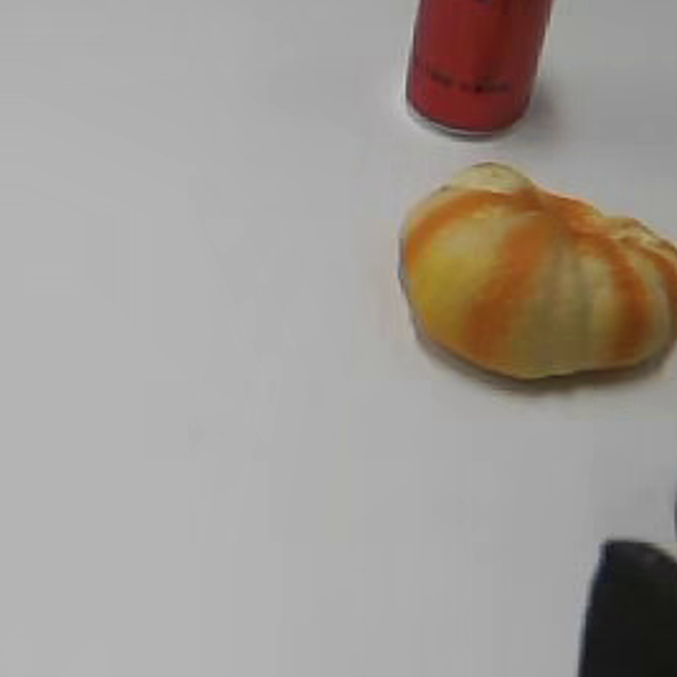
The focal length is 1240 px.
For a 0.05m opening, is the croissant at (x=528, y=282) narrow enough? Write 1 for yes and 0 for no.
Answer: 0
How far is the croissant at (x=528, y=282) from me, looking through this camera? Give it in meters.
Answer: 0.411m.
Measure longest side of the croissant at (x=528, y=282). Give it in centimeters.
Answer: 9.8cm.
